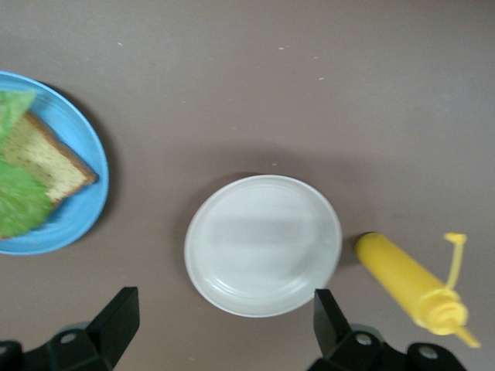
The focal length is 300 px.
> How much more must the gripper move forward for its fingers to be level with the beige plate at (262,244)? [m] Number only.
0.230
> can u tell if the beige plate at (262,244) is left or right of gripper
right
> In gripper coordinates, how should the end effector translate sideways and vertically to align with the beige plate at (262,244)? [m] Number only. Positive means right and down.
(0.030, 0.044)
